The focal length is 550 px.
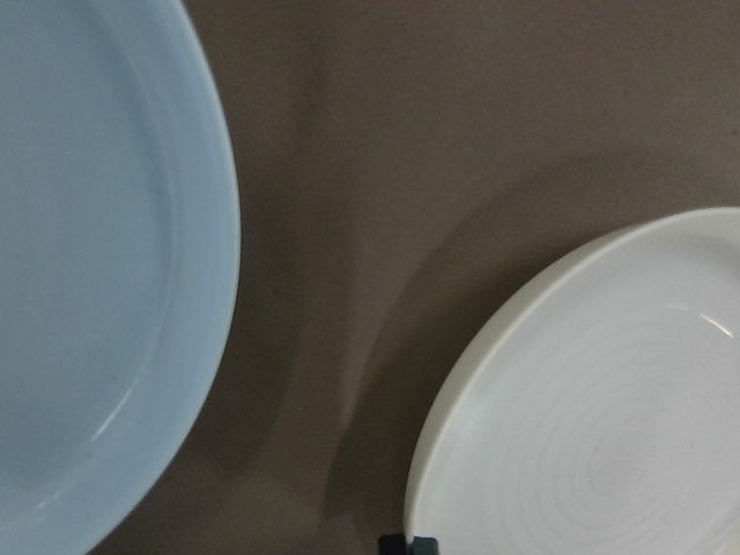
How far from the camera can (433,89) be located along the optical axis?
144 millimetres

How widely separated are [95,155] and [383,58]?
0.238 ft

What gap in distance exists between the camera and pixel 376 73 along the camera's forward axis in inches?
5.45

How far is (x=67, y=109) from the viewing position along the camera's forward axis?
11.6cm

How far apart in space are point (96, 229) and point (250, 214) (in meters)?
0.035

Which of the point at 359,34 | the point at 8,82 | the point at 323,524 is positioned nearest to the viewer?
the point at 8,82

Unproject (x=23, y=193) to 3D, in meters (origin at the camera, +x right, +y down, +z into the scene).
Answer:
(-0.075, -0.020, 0.117)

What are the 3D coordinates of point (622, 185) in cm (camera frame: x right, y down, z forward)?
(7.9, -3.2, 17.1)

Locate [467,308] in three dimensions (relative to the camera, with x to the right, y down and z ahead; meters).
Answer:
(0.029, 0.006, 0.164)

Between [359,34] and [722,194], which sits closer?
[359,34]

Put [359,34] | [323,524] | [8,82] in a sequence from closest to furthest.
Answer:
[8,82], [359,34], [323,524]

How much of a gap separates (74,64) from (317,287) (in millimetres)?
75

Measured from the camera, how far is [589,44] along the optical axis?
15.6 cm

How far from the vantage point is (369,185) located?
0.145 metres

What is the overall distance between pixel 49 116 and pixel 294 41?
2.24 inches

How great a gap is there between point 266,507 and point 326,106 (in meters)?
0.113

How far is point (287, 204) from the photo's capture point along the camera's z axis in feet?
0.457

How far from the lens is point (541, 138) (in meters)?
0.158

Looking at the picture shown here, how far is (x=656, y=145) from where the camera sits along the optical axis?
0.171 m

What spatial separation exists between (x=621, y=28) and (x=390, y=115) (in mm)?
76

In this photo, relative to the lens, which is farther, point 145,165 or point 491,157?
point 491,157

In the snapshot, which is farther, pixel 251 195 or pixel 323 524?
pixel 323 524

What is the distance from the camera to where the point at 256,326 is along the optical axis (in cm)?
14.4
